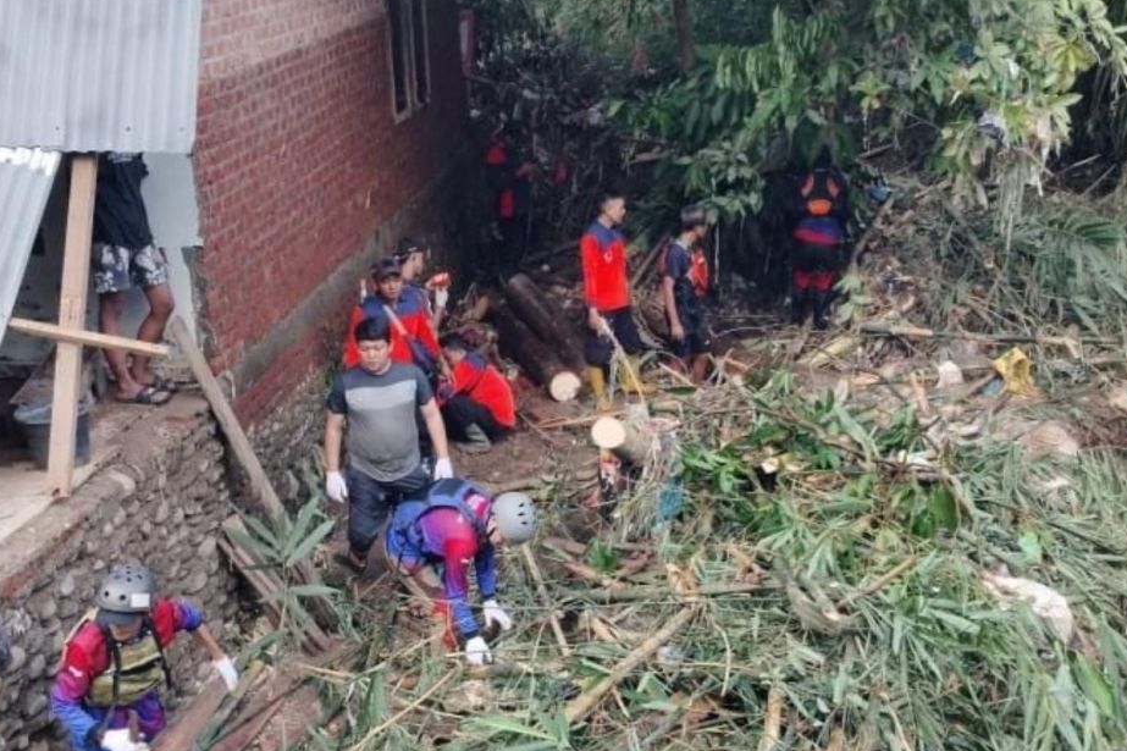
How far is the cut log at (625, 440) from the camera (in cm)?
792.2
